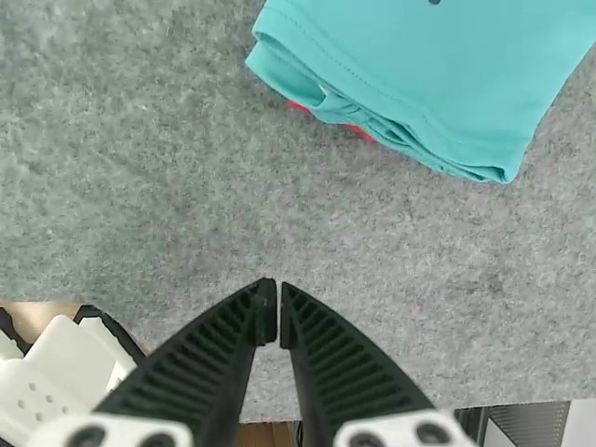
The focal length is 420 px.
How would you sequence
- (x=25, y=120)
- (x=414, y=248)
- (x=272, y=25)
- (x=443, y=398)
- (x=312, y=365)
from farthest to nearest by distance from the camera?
(x=443, y=398)
(x=414, y=248)
(x=25, y=120)
(x=272, y=25)
(x=312, y=365)

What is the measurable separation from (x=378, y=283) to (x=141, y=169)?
0.162 metres

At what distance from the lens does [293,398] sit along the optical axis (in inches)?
11.51

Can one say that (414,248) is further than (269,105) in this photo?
Yes

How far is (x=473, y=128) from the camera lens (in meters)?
0.210

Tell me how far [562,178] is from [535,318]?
0.105 meters

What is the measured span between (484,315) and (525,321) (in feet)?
0.115

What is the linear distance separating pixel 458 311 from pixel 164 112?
0.758 feet

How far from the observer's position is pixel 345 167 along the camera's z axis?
250 millimetres

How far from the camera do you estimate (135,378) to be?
87 mm

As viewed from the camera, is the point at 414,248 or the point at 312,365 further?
the point at 414,248

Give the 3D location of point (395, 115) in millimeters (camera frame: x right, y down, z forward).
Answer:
(42, -51, 199)

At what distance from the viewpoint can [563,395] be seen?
340 mm

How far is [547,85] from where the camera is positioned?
0.685 feet

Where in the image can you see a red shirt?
(363, 133)

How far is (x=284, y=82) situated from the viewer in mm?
200

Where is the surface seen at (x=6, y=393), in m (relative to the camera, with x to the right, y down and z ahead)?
(-0.114, 0.064, 0.158)

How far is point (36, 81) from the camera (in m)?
0.208
